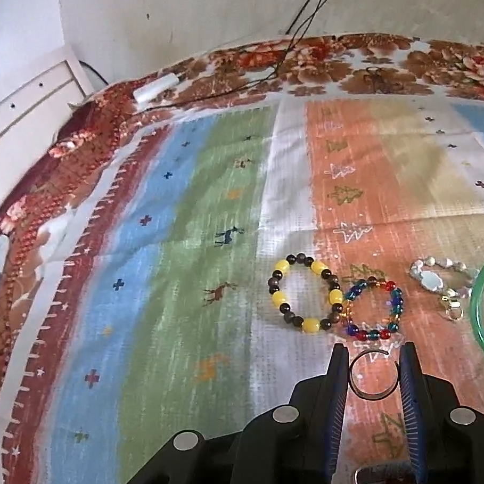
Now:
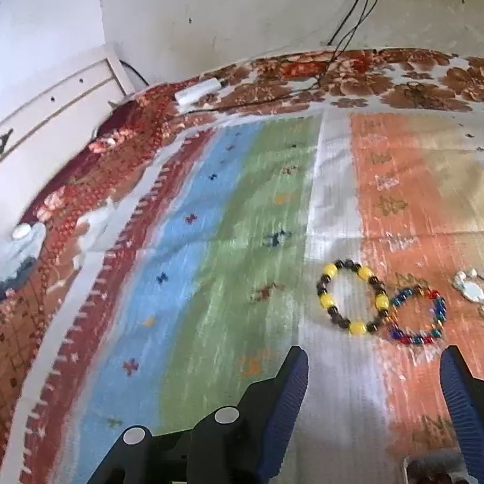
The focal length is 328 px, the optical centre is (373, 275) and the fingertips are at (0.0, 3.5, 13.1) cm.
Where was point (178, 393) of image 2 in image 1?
[137, 403]
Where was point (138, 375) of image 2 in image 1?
[99, 387]
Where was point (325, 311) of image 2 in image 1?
[277, 310]
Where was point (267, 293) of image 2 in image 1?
[219, 293]
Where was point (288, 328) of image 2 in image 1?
[241, 329]
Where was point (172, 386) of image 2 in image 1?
[130, 396]
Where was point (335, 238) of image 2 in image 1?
[288, 232]
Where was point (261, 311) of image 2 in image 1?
[213, 313]
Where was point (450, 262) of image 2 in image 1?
[408, 251]
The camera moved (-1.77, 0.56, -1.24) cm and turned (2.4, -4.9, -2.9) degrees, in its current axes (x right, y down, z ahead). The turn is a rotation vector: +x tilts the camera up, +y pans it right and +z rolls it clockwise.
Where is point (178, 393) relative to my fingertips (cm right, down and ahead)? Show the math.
Match in image 1: (137, 403)
Lens distortion: too large to triangulate
Estimated depth ≈ 22.5 cm
Right of the camera ≈ -16.2 cm
Down from the camera ≈ 9.8 cm
Offset = (right, down, depth) − fingertips = (-16.2, 9.8, 22.5) − (0.0, 3.5, 13.1) = (-16.2, 6.3, 9.4) cm
Between the fingers? no
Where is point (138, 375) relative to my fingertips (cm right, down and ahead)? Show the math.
Match in image 1: (99, 387)
Lens distortion: too large to triangulate
Estimated depth ≈ 23.2 cm
Right of the camera ≈ -21.4 cm
Down from the camera ≈ 9.1 cm
Offset = (right, down, depth) − fingertips = (-21.4, 9.1, 23.2) − (0.0, 3.5, 13.1) = (-21.4, 5.6, 10.1) cm
Between the fingers? no
